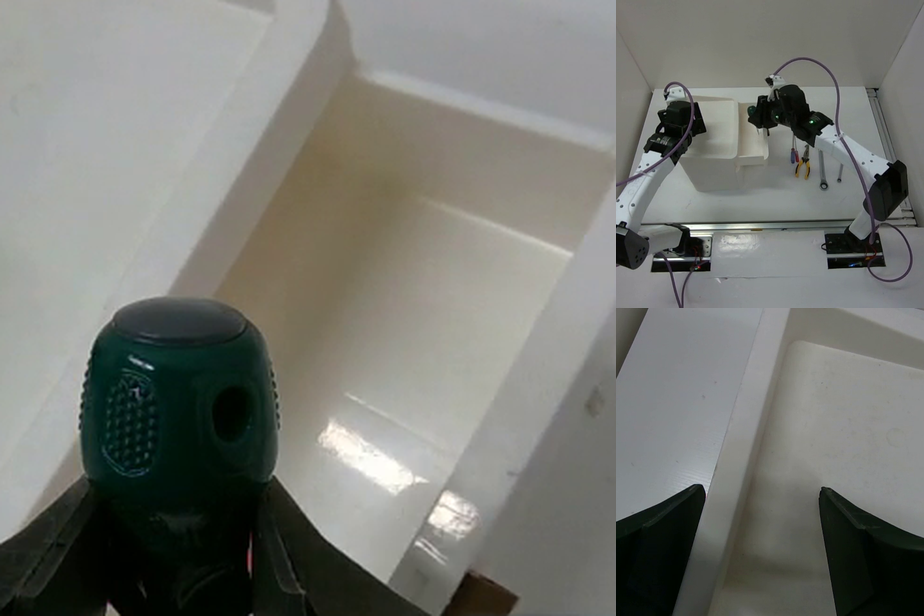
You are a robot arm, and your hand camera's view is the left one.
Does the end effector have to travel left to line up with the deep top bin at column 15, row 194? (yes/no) yes
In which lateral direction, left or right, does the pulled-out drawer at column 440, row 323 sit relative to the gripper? right
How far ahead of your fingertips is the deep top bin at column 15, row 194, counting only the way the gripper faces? 12.4 cm
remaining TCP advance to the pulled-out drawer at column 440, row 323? 10.1 cm
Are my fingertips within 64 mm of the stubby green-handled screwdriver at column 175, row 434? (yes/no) yes
